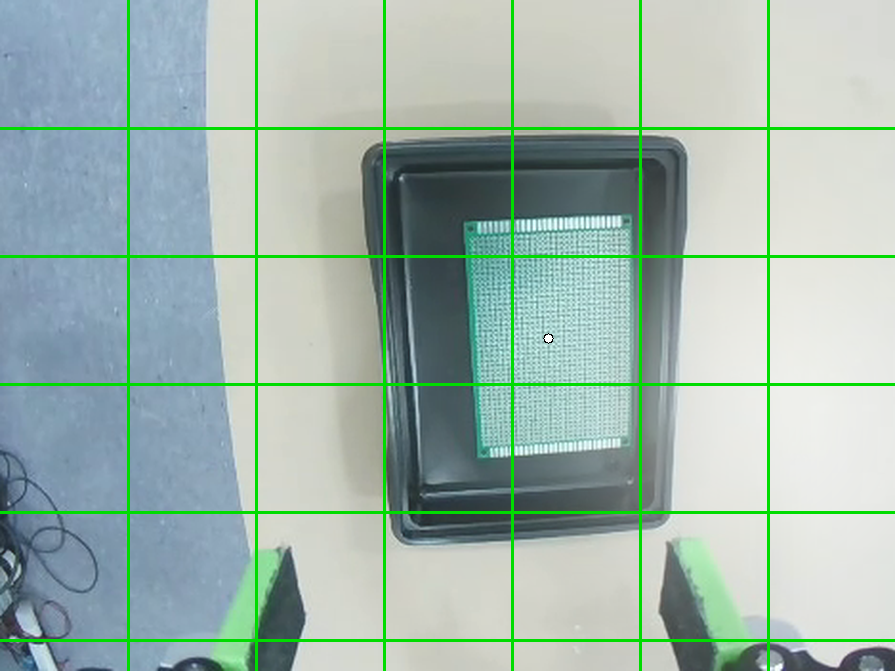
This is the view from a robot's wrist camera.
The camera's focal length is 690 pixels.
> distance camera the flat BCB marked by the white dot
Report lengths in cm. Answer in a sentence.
The camera is 33.0 centimetres from the flat BCB marked by the white dot.
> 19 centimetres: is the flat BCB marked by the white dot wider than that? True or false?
False.
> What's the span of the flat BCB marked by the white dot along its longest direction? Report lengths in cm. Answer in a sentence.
It measures roughly 11.8 centimetres.
